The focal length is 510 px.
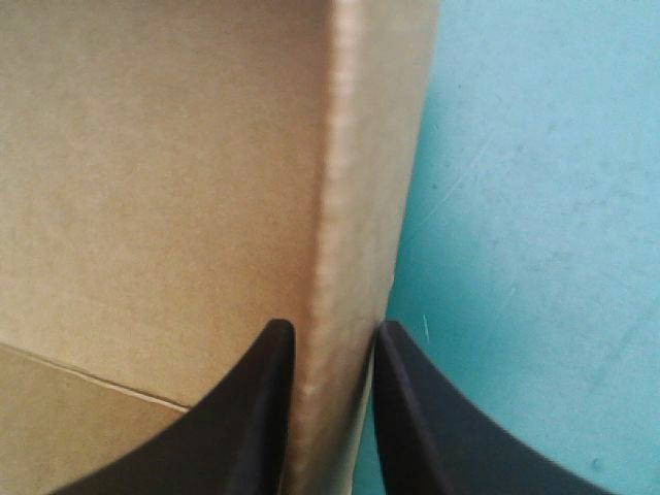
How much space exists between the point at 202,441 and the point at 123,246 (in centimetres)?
16.7

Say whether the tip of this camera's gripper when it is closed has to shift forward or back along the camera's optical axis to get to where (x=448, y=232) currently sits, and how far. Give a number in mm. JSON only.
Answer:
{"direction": "forward", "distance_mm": 78}

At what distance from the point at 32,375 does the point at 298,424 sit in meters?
0.186

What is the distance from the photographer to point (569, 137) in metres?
0.192

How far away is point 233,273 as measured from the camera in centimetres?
20.6

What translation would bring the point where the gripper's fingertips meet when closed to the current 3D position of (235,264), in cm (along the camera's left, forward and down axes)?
(3.9, 8.3, -1.6)

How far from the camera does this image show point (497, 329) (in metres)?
0.196

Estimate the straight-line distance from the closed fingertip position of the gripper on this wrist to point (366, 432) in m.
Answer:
0.098

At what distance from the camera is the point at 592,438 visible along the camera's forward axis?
0.189 m

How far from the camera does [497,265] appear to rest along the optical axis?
0.196 meters

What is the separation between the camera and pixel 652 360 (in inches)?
7.30

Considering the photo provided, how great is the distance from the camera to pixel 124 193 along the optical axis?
0.712 ft

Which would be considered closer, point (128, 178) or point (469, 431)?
point (469, 431)

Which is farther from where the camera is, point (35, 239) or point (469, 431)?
point (35, 239)

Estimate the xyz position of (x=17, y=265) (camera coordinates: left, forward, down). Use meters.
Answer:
(0.142, 0.234, 0.019)

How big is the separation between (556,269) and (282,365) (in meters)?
0.133

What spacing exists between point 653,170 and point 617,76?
0.120 feet

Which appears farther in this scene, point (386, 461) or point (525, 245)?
point (525, 245)

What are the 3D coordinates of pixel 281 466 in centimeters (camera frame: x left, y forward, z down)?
(1.0, 10.3, 4.9)

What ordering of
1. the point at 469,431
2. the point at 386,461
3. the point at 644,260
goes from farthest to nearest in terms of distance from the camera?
the point at 644,260 > the point at 386,461 > the point at 469,431

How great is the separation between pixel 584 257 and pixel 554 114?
2.14 inches

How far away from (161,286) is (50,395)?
2.92 inches

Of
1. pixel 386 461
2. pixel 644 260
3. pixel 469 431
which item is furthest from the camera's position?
pixel 644 260

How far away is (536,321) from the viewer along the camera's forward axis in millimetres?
193

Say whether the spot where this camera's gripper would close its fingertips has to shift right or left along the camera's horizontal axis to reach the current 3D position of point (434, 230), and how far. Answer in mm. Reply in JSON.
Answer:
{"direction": "right", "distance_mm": 40}

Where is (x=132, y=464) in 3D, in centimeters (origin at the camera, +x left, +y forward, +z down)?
(2.5, 6.4, 3.0)

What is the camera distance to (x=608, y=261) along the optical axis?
0.619 feet
